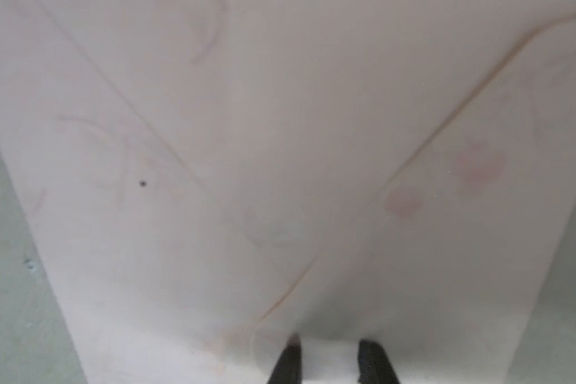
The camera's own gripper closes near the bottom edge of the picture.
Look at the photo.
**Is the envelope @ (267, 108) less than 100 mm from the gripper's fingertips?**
Yes.

